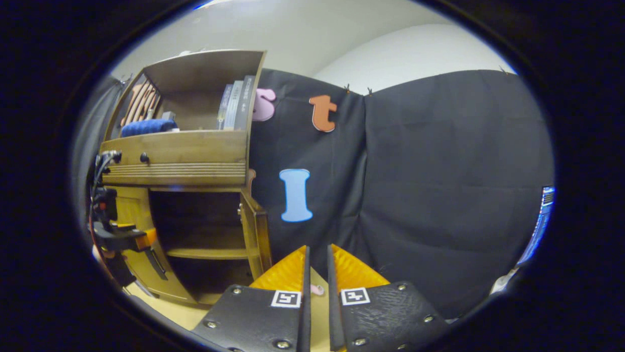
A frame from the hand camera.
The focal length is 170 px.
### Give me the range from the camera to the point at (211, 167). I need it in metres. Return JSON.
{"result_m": 0.334}

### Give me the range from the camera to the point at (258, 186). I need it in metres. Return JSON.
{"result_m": 0.774}

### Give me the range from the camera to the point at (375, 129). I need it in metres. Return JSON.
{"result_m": 0.985}

